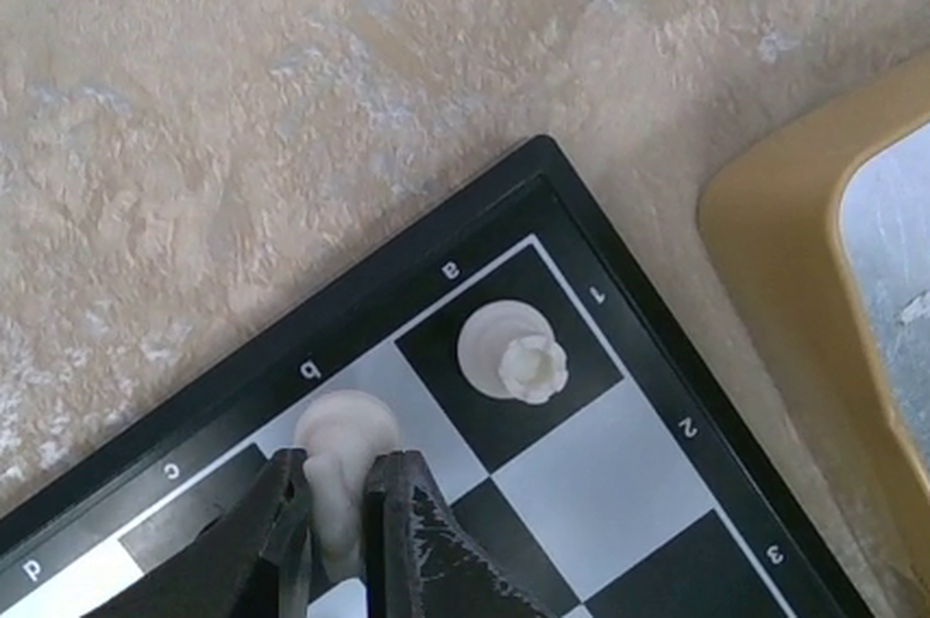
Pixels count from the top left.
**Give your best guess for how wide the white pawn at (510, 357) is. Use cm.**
2.0 centimetres

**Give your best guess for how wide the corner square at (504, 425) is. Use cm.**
3.1 centimetres

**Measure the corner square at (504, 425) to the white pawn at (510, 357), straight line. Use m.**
0.016 metres

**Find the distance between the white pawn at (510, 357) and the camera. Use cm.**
16.6 centimetres

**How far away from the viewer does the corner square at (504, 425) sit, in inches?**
6.9 inches

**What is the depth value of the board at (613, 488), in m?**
0.179 metres

